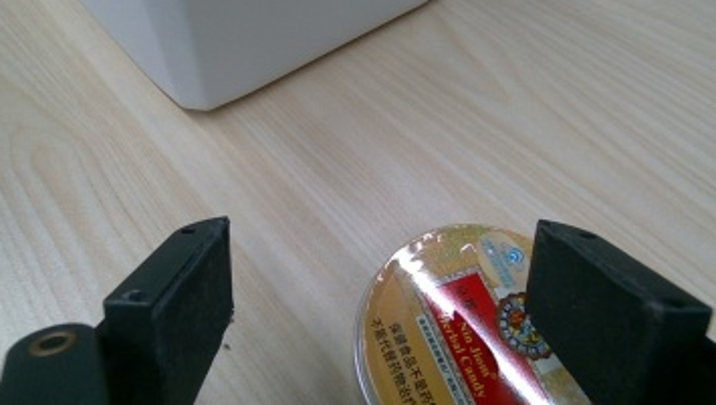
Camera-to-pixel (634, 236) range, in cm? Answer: 17.1
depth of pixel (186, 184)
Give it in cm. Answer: 15.8
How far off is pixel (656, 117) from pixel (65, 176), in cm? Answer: 25.1
